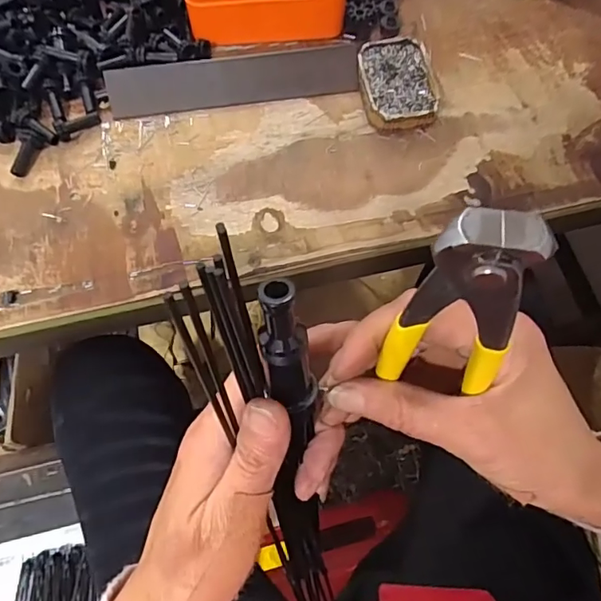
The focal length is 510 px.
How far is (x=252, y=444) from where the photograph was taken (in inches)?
7.91

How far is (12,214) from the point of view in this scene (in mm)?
407

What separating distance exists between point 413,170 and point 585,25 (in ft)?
0.769

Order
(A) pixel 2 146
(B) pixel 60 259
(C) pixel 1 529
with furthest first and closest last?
(C) pixel 1 529 → (A) pixel 2 146 → (B) pixel 60 259

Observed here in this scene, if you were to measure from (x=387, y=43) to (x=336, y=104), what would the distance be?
0.231ft

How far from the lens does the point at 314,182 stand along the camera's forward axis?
1.395ft

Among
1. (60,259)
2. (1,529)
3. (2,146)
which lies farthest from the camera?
(1,529)

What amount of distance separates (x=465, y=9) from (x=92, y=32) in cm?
35.0

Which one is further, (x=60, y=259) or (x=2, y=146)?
(x=2, y=146)

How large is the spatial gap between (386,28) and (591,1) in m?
0.201

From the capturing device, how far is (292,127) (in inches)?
17.39

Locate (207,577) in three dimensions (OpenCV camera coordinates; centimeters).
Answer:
(-3.7, 11.2, 20.5)

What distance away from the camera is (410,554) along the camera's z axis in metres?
0.458

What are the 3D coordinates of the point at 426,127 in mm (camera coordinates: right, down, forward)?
(108, -149, 438)

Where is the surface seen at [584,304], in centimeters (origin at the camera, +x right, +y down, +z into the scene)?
(56.3, 0.7, 100.7)

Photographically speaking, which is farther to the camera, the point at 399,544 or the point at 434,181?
the point at 399,544

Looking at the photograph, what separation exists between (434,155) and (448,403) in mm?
279

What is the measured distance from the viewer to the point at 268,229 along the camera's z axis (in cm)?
40.5

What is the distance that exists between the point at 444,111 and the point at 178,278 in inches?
10.70

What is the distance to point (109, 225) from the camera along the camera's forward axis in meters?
0.404

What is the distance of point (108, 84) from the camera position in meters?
0.436

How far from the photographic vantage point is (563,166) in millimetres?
422

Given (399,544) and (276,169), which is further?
(399,544)
